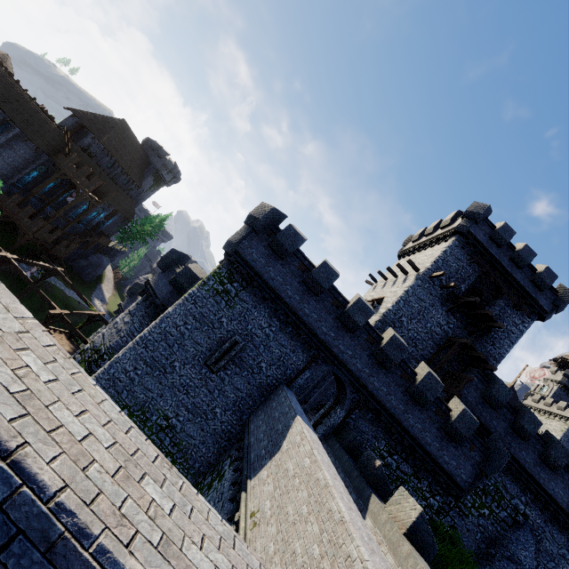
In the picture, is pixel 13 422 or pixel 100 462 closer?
pixel 13 422

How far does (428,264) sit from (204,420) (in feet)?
68.0

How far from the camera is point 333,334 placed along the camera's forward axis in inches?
667

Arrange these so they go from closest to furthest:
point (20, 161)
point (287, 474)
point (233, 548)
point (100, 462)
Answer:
point (100, 462) → point (233, 548) → point (287, 474) → point (20, 161)

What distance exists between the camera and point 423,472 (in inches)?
668

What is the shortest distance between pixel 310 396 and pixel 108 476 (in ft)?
116

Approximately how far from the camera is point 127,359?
1595cm

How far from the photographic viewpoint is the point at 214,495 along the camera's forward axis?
12172 mm

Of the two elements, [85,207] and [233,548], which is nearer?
[233,548]

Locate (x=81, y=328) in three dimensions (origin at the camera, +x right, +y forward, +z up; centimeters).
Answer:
(-1965, 2752, -426)

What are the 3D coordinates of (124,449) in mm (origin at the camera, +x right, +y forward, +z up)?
(-1089, 1941, -1125)

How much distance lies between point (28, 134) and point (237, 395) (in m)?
39.2

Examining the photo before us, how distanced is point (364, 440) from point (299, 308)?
877 cm

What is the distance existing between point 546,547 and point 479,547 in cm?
516

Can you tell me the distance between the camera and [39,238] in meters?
34.8

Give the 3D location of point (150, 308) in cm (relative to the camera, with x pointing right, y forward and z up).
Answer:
(-983, 2091, -173)

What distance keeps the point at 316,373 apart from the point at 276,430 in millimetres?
24483

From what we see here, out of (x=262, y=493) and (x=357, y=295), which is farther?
(x=357, y=295)

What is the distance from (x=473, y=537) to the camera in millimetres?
19734

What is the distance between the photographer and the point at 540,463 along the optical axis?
66.8 feet

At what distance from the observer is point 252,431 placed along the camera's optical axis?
13.5 metres

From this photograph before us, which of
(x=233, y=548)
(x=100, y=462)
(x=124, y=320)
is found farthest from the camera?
(x=124, y=320)

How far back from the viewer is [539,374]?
124 ft
